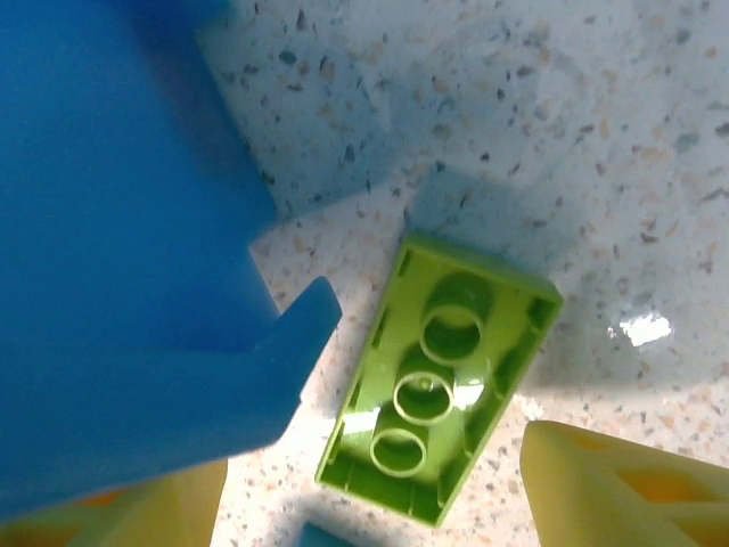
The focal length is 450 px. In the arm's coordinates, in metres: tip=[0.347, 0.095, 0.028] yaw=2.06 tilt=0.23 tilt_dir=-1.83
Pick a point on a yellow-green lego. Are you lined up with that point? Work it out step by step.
Yellow-green lego: pixel (464, 319)
Going straight down, the gripper lands at: (379, 419)
Error right in the picture ≈ 0.018 m
Error up in the picture ≈ 0.025 m
Picture right, in the arm's axes = (cos(yaw), sin(yaw)) = (cos(2.06), sin(2.06)) = (-0.470, 0.883)
Picture up, in the arm's axes = (-sin(yaw), cos(yaw)) = (-0.883, -0.470)
Move = error right · picture right + error up · picture up = 0.018 · (-0.470, 0.883) + 0.025 · (-0.883, -0.470) = (-0.031, 0.004) m
New position = tip + move = (0.347, 0.095) + (-0.031, 0.004) = (0.316, 0.099) m
Length of the move = √((-0.031)² + 0.004²) = 0.031 m
Lined up (within 0.02 m)? 0.031 ≥ 0.02, so no
